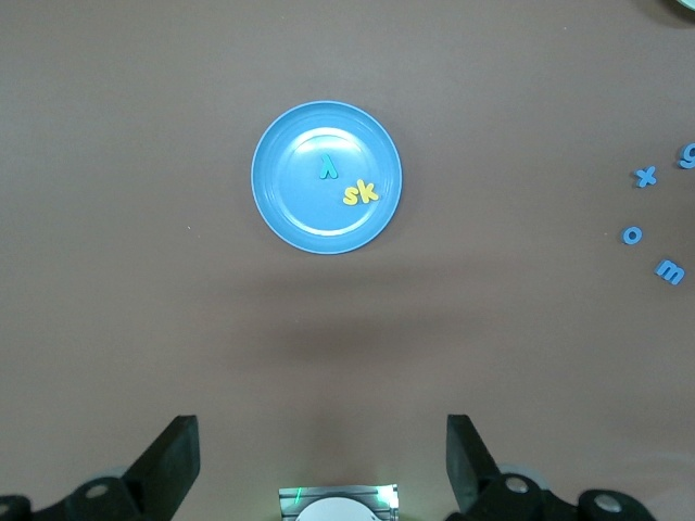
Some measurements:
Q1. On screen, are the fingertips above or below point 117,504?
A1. The fingertips appear above point 117,504 in the photo.

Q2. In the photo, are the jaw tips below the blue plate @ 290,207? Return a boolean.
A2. True.

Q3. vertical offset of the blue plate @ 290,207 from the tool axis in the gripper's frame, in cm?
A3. Looking through the wrist camera, the vertical separation between the gripper's forward line and the blue plate @ 290,207 is 10.4 centimetres up.

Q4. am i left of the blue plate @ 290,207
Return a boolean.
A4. False

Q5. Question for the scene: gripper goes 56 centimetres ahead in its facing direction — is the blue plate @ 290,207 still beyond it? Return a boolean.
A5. False

